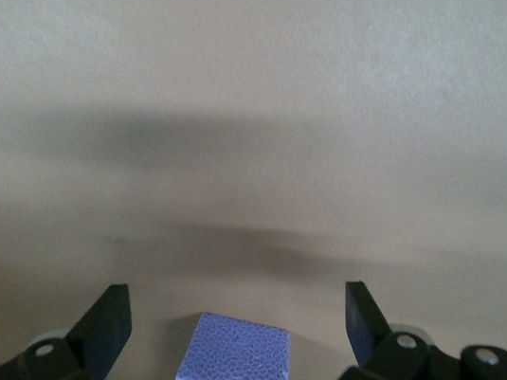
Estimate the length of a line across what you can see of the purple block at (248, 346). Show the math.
Physical size ≈ 6.1 cm
Endpoints: (189, 346), (288, 346)
Size in pixels = 288 − 189 = 99 px
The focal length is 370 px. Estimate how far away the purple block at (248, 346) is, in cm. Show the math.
Distance = focal length × physical size ÷ size in pixels = 370 × 6.1 ÷ 99 = 22.8 cm
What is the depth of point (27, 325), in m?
0.25
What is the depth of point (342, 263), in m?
0.23
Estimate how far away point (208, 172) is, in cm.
22.6
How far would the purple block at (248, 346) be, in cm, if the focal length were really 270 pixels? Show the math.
Distance = focal length × physical size ÷ size in pixels = 270 × 6.1 ÷ 99 = 16.6 cm
